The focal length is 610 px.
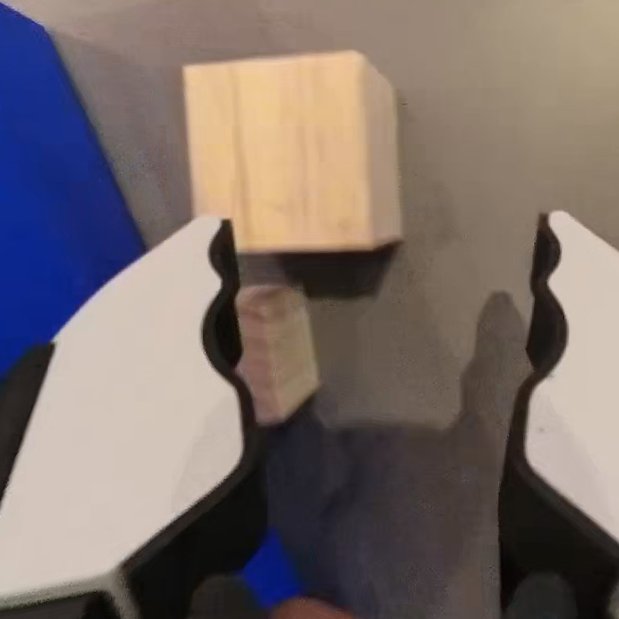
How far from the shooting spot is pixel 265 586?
0.702 feet

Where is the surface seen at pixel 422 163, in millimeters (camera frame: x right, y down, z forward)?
(40, -51, 201)

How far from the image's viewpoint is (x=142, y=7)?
22.5 cm

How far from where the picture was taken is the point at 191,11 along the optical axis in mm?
219

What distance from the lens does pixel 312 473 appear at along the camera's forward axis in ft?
0.763

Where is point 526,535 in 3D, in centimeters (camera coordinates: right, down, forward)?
(2.7, 2.7, 7.3)

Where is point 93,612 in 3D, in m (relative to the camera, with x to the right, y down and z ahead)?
(-0.020, 0.029, 0.065)

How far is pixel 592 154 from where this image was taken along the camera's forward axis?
183 millimetres

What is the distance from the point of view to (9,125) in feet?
0.616

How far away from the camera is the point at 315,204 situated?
6.45 inches

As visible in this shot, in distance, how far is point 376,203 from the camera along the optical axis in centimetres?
16.9

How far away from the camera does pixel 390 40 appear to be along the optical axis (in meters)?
0.198
